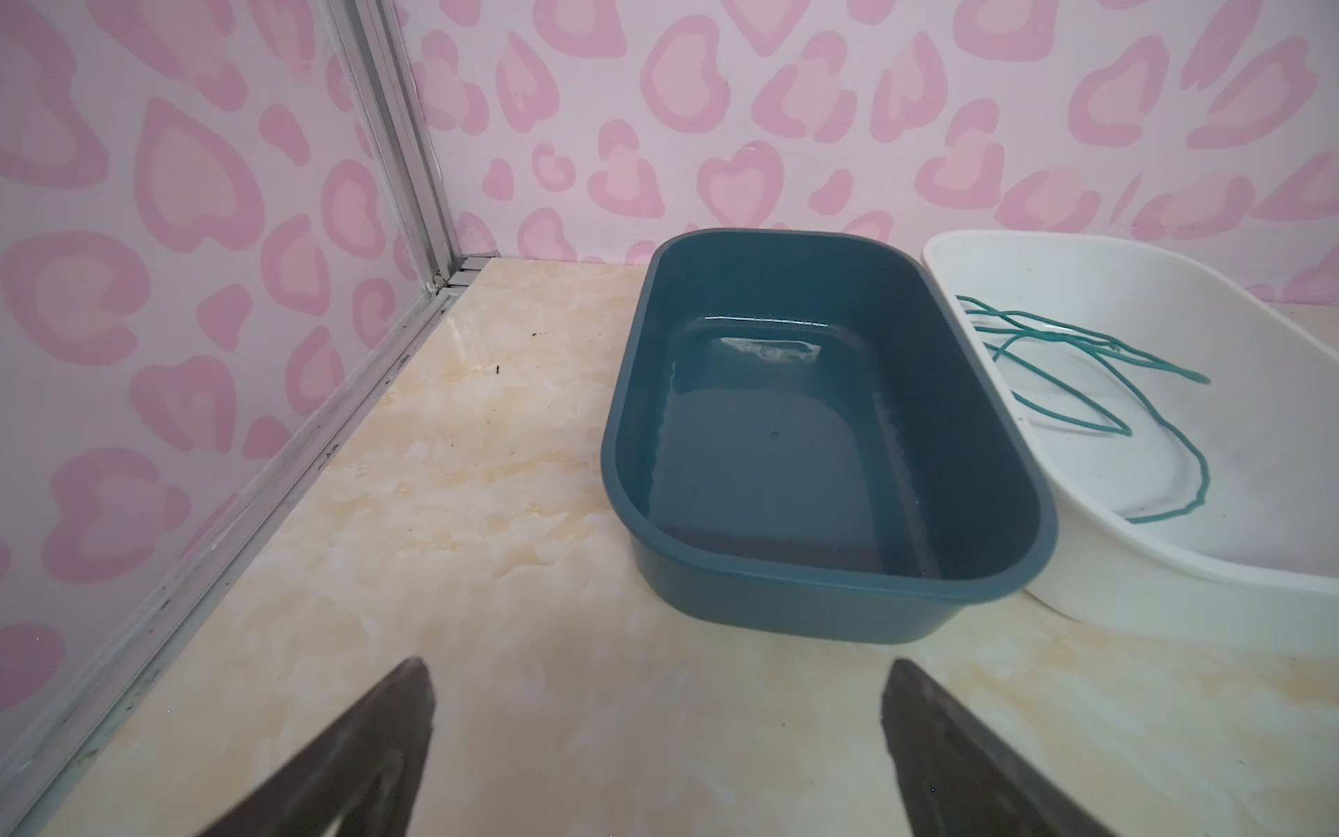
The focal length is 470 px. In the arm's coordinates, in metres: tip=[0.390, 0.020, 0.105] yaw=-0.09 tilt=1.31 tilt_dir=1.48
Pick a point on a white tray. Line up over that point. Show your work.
White tray: at (1178, 570)
Spot straight below the gripper: (648, 809)
Gap right in the picture ≈ 0.173 m
Gap up in the picture ≈ 0.045 m
Picture right, in the arm's axes = (cos(yaw), sin(yaw)) = (cos(-0.09), sin(-0.09)) = (0.996, -0.090)
Picture up, in the arm's axes = (-sin(yaw), cos(yaw)) = (0.090, 0.996)
Move = gap right × picture right + gap up × picture up = 0.173 × (0.996, -0.090) + 0.045 × (0.090, 0.996) = (0.176, 0.029) m
Goal = tip + move = (0.390, 0.020) + (0.176, 0.029) = (0.566, 0.049) m
Length of the move = √(0.176² + 0.029²) = 0.178 m
Already lined up (within 0.02 m)? 0.178 ≥ 0.02, so no
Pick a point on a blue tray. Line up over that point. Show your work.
Blue tray: at (825, 483)
Spot straight below the gripper: (648, 809)
Gap right in the picture ≈ 0.094 m
Gap up in the picture ≈ 0.126 m
Picture right, in the arm's axes = (cos(yaw), sin(yaw)) = (cos(-0.09), sin(-0.09)) = (0.996, -0.090)
Picture up, in the arm's axes = (-sin(yaw), cos(yaw)) = (0.090, 0.996)
Move = gap right × picture right + gap up × picture up = 0.094 × (0.996, -0.090) + 0.126 × (0.090, 0.996) = (0.105, 0.117) m
Goal = tip + move = (0.390, 0.020) + (0.105, 0.117) = (0.495, 0.137) m
Length of the move = √(0.105² + 0.117²) = 0.157 m
Already lined up (within 0.02 m)? 0.157 ≥ 0.02, so no
